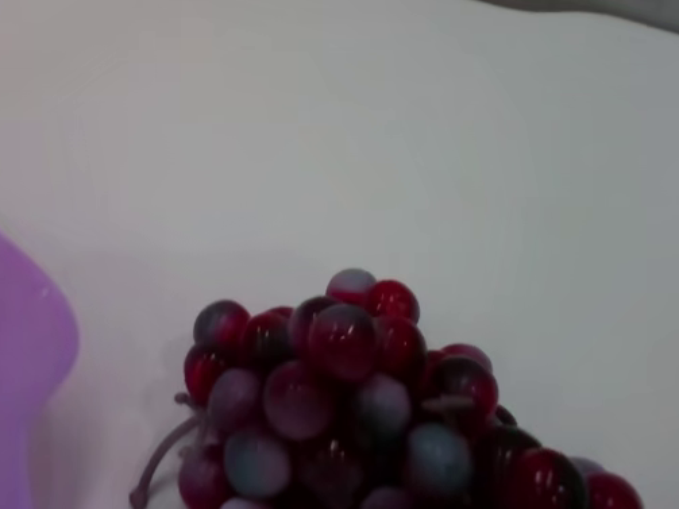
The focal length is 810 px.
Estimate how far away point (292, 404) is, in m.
0.205
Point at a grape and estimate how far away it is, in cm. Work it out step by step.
Location: (299, 401)
Opposite edges: (268, 376), (323, 430)
Apparent span = √((323 - 268)² + (430 - 376)²) = 77 px
Real span ≈ 2.0 cm
Depth = focal length · real span / apparent span = 810 · 2.0 / 77 = 21.0 cm
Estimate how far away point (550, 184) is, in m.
0.379
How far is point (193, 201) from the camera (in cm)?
35.0
